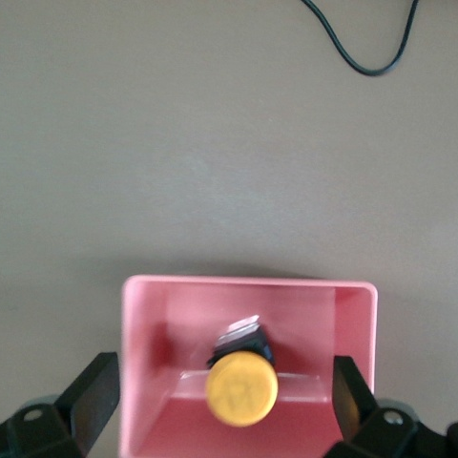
**Question:** From the tips of the fingers, how far forward along the approach axis is the pink box at pixel (x=356, y=316)?
A. 11.4 centimeters
B. 4.3 centimeters
C. 7.0 centimeters
**Answer:** C.

**Question:** Seen from my wrist camera, is the yellow button at pixel (x=242, y=386) above or below my line, and how far?
A. 2.6 centimeters down
B. 2.6 centimeters up
**Answer:** A.

**Question:** How far does the TCP still need to travel forward to reach the level of the yellow button at pixel (x=242, y=386)?
A. 2.8 centimeters
B. 4.3 centimeters
**Answer:** A.

**Question:** How far sideways must you move the gripper to be aligned with the pink box at pixel (x=356, y=316)?
A. 7.7 centimeters to the left
B. 7.7 centimeters to the right
**Answer:** B.

